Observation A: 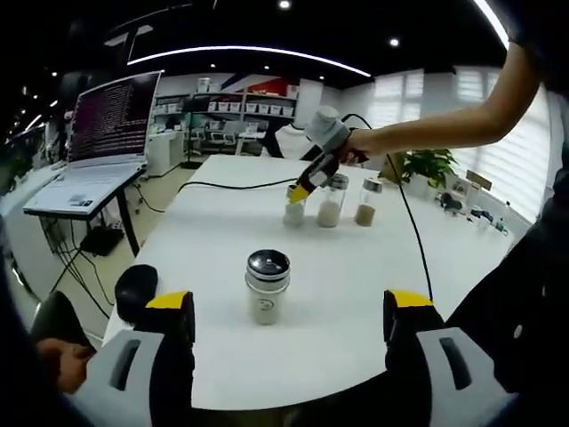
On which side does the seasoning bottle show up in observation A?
Right.
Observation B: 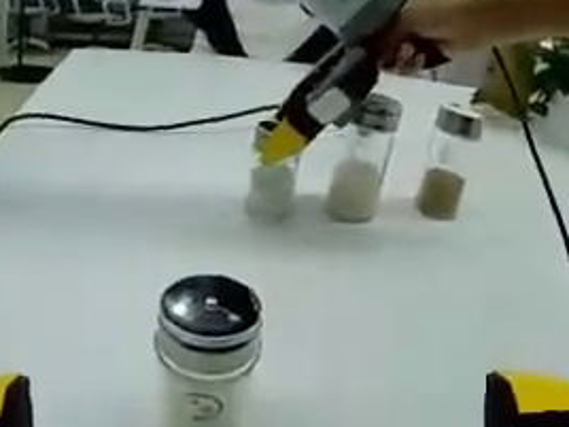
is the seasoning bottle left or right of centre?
Right.
